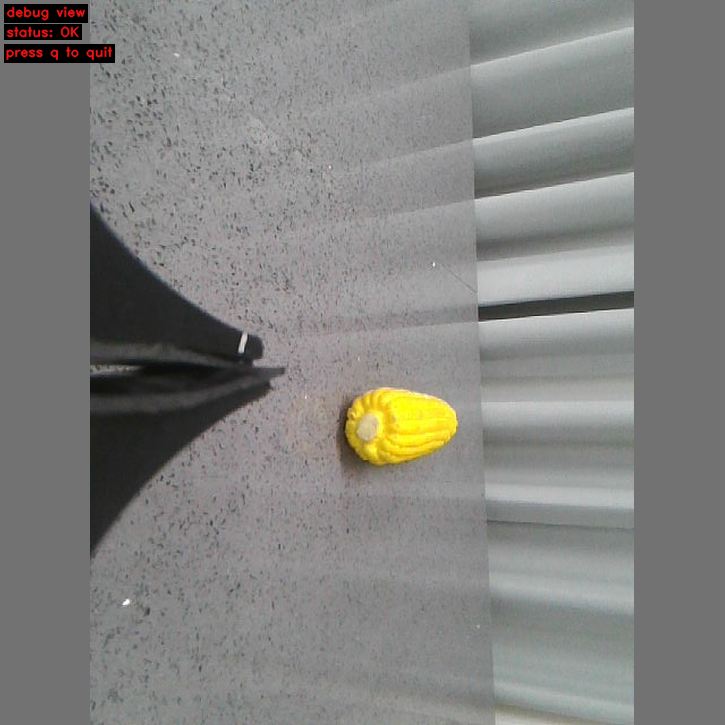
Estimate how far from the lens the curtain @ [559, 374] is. Close to 0.738 m.
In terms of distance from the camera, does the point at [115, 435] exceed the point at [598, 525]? Nope.
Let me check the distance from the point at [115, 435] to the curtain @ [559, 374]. Best guess: 0.727 m.
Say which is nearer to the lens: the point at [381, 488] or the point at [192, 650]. Pretty sure it's the point at [192, 650].
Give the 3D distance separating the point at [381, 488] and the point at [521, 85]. Around 0.624 m.
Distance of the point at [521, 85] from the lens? The point at [521, 85] sits about 0.778 m away.
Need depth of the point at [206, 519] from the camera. The point at [206, 519] sits about 0.246 m away.
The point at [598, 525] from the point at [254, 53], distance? Roughly 0.636 m in a straight line.
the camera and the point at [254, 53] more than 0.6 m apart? Nope.
